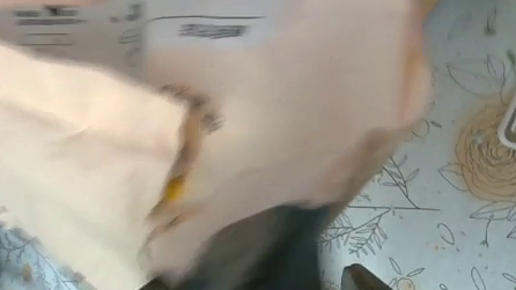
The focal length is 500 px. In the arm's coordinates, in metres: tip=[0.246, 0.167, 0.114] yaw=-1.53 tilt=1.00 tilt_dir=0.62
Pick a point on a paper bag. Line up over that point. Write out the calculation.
Paper bag: pixel (116, 166)
Spot straight below the gripper: (267, 271)
Error right in the image ≈ -0.022 m
Error up in the image ≈ 0.031 m
Image right, in the arm's axes = (cos(yaw), sin(yaw)) = (cos(-1.53), sin(-1.53)) = (0.041, -0.999)
Image up, in the arm's axes = (-sin(yaw), cos(yaw)) = (0.999, 0.041)
Move = error right × image right + error up × image up = -0.022 × (0.041, -0.999) + 0.031 × (0.999, 0.041) = (0.030, 0.023) m
Goal = tip + move = (0.246, 0.167) + (0.030, 0.023) = (0.276, 0.190) m
Length of the move = √(0.030² + 0.023²) = 0.038 m
Lined up already (within 0.02 m)? 0.038 ≥ 0.02, so no
